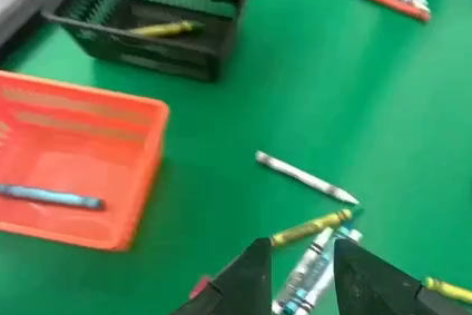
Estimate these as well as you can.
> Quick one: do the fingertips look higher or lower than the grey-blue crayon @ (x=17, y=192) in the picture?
Lower.
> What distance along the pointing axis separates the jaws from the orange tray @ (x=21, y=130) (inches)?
8.0 in.
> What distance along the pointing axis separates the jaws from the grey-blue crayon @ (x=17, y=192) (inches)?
6.3 in.
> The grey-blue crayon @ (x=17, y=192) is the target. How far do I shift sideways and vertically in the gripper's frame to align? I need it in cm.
20.6 cm to the left / 3.9 cm down.
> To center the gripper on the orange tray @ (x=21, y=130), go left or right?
Left.
